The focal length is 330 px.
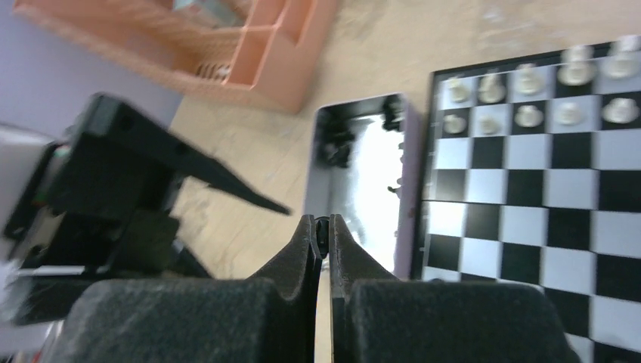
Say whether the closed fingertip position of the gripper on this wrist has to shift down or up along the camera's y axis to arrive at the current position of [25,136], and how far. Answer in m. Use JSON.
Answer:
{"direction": "up", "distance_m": 0.040}

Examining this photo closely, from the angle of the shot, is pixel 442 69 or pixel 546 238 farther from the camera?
pixel 442 69

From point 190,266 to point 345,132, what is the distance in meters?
0.338

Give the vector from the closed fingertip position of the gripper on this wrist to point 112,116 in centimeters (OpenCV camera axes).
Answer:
(-9.9, -4.9, 0.3)

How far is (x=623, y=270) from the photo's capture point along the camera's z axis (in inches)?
9.18

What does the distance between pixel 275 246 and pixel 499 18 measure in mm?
376

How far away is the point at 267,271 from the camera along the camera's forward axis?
8.3cm

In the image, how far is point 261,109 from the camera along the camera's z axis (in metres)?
0.526

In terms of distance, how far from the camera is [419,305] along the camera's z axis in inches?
1.27

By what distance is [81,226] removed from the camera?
0.571ft

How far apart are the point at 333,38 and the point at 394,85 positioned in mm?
138

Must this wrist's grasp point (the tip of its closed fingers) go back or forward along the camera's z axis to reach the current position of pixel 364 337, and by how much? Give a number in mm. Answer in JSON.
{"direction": "back", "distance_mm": 116}

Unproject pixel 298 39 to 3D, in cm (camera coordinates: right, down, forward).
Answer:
(-3.8, -20.3, 45.0)

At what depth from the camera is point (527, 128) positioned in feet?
0.943

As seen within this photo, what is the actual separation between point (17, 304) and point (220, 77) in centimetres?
53.4

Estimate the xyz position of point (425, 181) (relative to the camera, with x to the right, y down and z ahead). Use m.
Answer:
(0.099, -0.006, 0.332)

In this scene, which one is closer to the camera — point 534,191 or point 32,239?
point 32,239

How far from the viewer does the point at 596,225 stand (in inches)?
9.71

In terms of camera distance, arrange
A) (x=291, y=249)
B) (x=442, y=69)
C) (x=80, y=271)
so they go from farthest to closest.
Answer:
(x=442, y=69) > (x=80, y=271) > (x=291, y=249)

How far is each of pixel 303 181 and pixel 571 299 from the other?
0.309 m

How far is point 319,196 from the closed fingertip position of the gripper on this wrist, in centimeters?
24.5

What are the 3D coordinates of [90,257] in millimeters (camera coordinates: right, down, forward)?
(-133, 40, 182)

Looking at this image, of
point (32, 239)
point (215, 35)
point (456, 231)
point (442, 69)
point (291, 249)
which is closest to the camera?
point (291, 249)

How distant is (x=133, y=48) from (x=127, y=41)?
0.015 metres

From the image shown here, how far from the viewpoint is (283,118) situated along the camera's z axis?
1.620ft

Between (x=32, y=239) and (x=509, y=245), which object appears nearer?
(x=32, y=239)

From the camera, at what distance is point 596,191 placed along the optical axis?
25.1 centimetres
